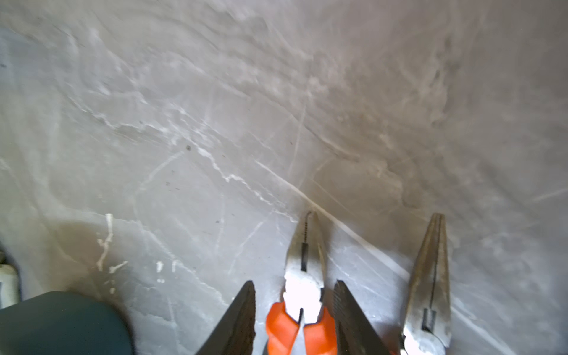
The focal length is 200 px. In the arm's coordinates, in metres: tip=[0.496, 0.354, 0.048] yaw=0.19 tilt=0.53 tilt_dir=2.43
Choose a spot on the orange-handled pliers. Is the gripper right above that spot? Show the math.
Orange-handled pliers: at (304, 268)
Where the gripper would land: (302, 273)
Offset right in the image ≈ 0.002 m
Offset up in the image ≈ 0.003 m
Image right, in the arm's axes = (cos(yaw), sin(yaw)) = (cos(0.19), sin(0.19)) = (0.982, 0.189)
Image up, in the arm's axes = (-sin(yaw), cos(yaw)) = (-0.189, 0.982)
Move = offset right × image right + offset up × image up = 0.002 × (0.982, 0.189) + 0.003 × (-0.189, 0.982) = (0.001, 0.003) m
Target = tip + move = (0.496, 0.354) + (0.001, 0.003) = (0.497, 0.357) m
Distance to move = √(0.001² + 0.003²) = 0.003 m
Lined up (within 0.02 m)? 0.003 < 0.02, so yes
